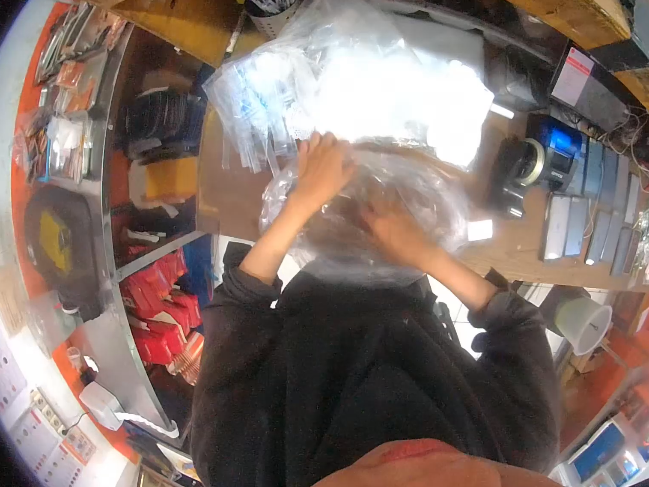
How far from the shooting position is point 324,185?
0.379m

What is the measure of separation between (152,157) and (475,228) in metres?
1.372

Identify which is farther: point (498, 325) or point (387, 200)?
point (387, 200)

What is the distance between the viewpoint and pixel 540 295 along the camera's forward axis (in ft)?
4.312

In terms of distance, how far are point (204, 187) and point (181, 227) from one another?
3.002ft

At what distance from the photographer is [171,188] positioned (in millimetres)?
1145

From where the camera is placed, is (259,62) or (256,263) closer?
(256,263)

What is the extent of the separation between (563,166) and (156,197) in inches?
62.48

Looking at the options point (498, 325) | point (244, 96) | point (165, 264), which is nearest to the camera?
point (498, 325)

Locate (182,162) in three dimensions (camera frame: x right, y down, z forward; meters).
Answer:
(-0.693, -0.371, 1.096)

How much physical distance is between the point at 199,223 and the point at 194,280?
3.334 feet

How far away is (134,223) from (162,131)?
1.806 feet

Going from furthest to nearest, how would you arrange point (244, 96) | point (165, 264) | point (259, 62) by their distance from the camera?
point (165, 264)
point (244, 96)
point (259, 62)

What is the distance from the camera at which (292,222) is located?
0.371 meters

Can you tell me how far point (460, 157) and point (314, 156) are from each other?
28.9 cm

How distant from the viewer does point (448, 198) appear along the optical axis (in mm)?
395

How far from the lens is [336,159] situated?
39.1cm

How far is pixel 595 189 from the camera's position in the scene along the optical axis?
0.413 meters

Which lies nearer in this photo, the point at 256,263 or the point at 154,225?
the point at 256,263

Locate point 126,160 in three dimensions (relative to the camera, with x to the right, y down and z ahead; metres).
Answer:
(-1.190, -0.459, 1.174)

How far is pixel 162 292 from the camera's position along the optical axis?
117.2 centimetres

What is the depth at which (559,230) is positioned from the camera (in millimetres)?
458

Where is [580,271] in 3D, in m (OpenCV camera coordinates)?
(0.731, 0.095, 0.490)
